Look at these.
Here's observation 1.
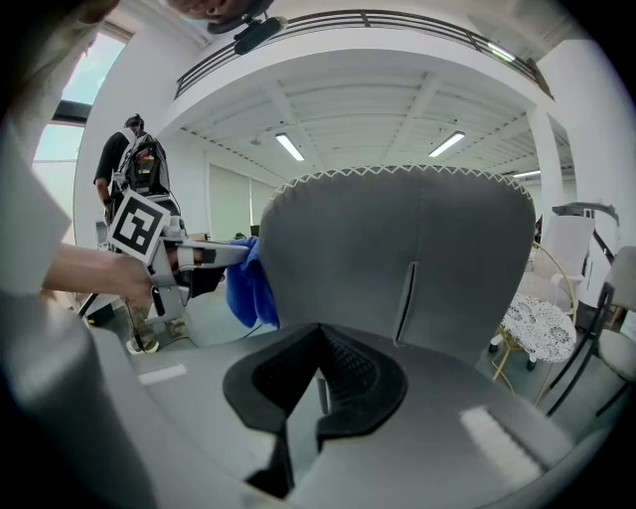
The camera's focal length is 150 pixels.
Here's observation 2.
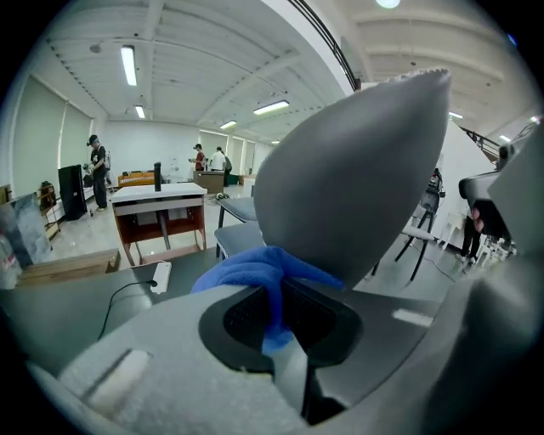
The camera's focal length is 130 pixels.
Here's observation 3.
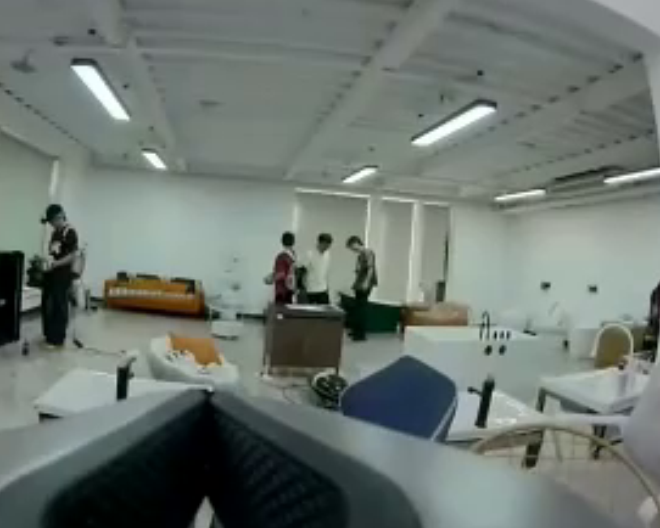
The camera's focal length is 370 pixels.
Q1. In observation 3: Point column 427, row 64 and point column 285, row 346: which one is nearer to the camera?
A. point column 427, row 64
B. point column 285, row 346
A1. A. point column 427, row 64

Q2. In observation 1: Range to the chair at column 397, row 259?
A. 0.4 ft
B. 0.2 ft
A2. A. 0.4 ft

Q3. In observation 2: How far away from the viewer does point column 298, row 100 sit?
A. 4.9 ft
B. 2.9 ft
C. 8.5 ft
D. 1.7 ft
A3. C. 8.5 ft

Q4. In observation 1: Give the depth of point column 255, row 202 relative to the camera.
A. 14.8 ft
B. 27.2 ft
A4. A. 14.8 ft

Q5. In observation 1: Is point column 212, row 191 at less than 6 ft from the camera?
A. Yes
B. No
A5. B. No

